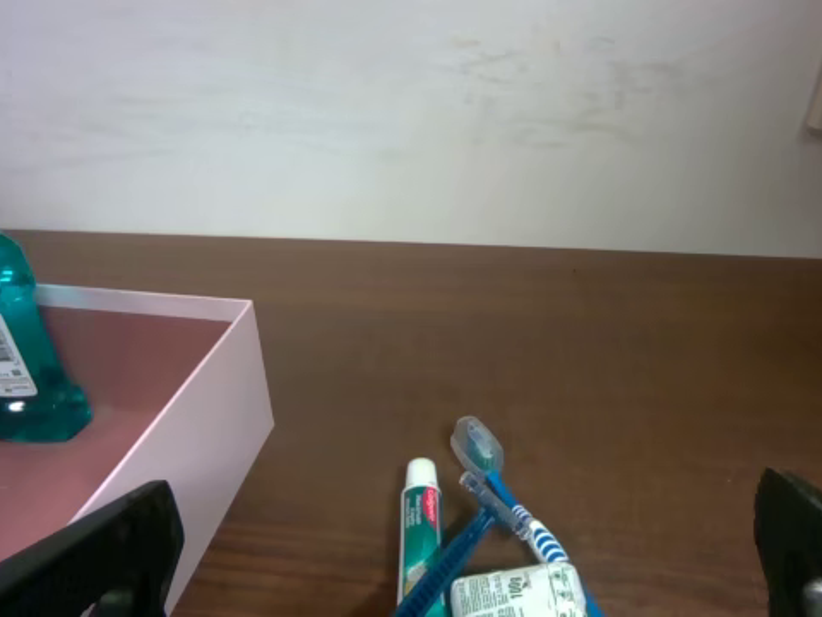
Prompt: Should the jaws be shifted right to match up with the toothpaste tube seen at x=422, y=497?
Response: No.

Prompt: Tell me whether the blue toothbrush seen at x=478, y=451 is left or right of the end effector.
Response: right

Prompt: How far must you still advance to be level with the toothpaste tube seen at x=422, y=497 (cm)? Number only.
Response: 14.3

